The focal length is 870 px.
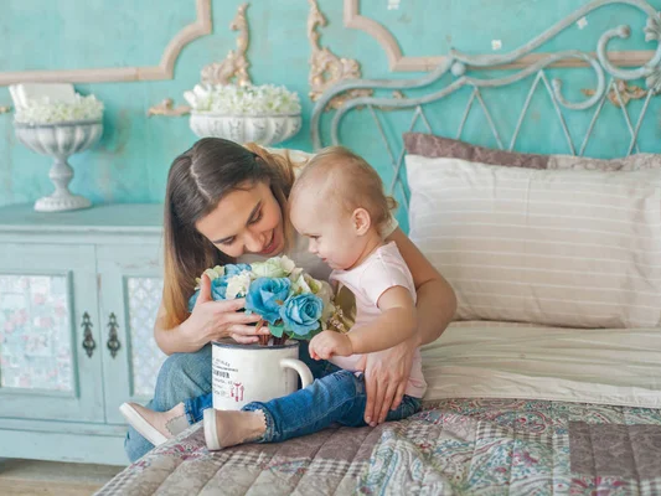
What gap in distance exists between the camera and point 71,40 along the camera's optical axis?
120 inches

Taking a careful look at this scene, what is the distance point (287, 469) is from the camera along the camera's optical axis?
4.62 ft

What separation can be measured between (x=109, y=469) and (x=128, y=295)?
0.62m

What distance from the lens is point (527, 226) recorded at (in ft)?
7.30

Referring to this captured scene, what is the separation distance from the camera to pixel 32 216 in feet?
9.32

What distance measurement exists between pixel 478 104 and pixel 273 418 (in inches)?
61.8

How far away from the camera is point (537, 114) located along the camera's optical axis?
107 inches

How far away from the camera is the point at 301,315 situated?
152 cm

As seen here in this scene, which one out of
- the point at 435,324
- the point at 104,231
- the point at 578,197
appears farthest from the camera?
the point at 104,231

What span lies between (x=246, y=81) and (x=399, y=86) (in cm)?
53

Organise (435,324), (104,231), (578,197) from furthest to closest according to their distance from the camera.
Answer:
(104,231) → (578,197) → (435,324)

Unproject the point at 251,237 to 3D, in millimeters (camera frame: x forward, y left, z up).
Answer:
(1770, 161, 21)

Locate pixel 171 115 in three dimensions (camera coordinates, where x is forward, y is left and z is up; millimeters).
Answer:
(3008, 549, 456)

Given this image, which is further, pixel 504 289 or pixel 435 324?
pixel 504 289

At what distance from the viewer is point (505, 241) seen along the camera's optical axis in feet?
7.31

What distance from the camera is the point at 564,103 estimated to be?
8.73 ft

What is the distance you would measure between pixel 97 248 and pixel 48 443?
0.66 meters

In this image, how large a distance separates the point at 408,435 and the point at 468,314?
2.55 feet

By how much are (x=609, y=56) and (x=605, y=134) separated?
0.77 feet

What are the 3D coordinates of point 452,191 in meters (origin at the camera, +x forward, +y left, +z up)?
(2.34, -0.33, 0.15)

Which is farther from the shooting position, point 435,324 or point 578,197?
point 578,197

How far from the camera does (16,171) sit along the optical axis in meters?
3.19

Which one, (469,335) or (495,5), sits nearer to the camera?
(469,335)
